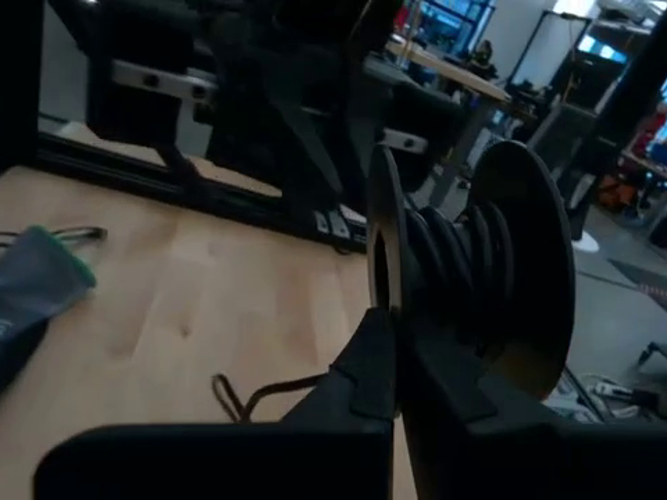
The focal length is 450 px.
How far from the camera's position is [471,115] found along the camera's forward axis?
8.568 ft

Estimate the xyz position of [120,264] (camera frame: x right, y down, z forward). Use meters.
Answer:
(-0.224, 0.015, 0.483)

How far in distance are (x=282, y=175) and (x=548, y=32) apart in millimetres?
5858

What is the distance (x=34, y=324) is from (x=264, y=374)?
0.630 ft

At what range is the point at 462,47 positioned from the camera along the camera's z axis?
16.549 ft

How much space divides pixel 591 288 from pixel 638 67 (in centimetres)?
218.3

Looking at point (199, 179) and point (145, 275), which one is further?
point (199, 179)

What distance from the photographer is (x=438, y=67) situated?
7.822 ft

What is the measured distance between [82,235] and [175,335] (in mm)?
166

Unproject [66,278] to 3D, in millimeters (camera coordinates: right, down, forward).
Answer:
(-233, 25, 401)

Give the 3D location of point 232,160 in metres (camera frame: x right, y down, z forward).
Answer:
(-0.047, -0.042, 0.212)

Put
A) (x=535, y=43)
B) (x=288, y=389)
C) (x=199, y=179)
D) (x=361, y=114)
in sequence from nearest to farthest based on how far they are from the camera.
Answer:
(x=361, y=114), (x=288, y=389), (x=199, y=179), (x=535, y=43)

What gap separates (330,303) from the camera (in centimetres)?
55.8

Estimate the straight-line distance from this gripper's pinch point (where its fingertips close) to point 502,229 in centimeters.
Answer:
4.3

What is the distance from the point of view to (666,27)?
1.431 m

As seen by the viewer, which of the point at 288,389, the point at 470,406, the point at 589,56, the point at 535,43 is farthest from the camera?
the point at 535,43

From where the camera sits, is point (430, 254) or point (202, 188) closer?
point (430, 254)

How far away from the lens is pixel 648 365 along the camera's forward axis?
2532 millimetres

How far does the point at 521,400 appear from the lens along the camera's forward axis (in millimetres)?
61

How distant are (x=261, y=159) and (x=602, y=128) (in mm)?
1781

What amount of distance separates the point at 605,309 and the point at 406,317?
3.510 metres

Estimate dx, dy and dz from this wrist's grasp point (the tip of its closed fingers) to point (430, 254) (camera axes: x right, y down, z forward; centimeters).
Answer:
(1.0, -1.8, 0.9)

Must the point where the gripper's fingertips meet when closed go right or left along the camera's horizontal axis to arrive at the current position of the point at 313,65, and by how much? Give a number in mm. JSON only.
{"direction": "left", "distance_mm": 25}

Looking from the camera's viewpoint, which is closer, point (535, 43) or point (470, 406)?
point (470, 406)

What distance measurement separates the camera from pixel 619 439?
33 millimetres

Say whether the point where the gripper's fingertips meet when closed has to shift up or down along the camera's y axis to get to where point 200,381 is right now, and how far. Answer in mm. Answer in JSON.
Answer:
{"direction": "down", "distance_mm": 95}

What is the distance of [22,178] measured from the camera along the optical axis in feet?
1.800
